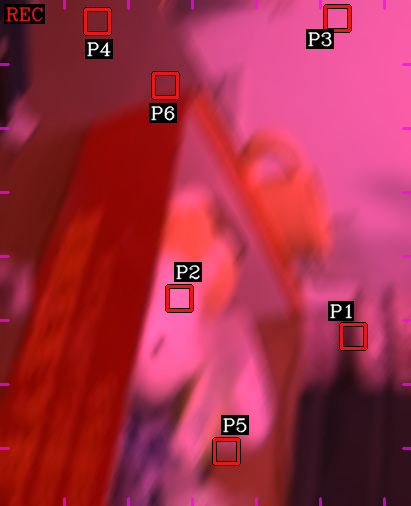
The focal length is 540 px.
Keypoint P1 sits 582 millimeters from the camera.
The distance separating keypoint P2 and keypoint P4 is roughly 218 millimeters.
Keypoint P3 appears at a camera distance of 1419 millimeters.
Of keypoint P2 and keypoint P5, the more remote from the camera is keypoint P5.
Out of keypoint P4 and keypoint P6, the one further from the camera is keypoint P6.
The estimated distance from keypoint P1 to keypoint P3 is 1157 millimeters.
